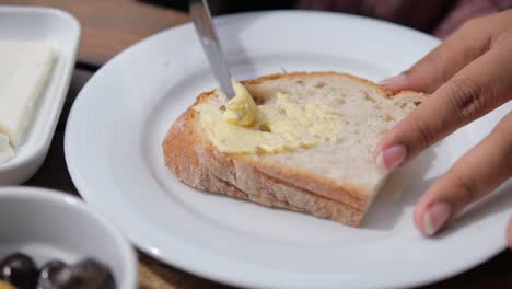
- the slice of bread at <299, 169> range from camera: 15.2 inches.
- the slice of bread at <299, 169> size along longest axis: 4.7 inches.
